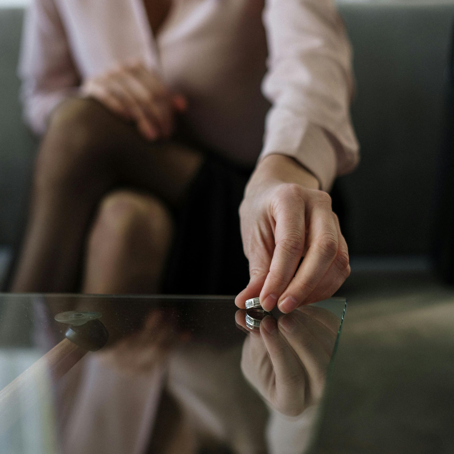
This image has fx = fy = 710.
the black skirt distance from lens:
1.43 m
